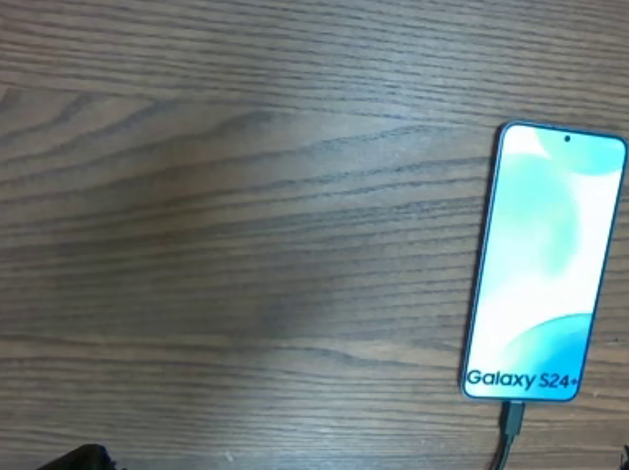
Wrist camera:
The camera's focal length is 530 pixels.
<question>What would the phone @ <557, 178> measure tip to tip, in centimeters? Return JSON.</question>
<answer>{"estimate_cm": 15.6}</answer>
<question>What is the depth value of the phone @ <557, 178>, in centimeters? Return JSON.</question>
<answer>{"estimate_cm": 29.0}</answer>
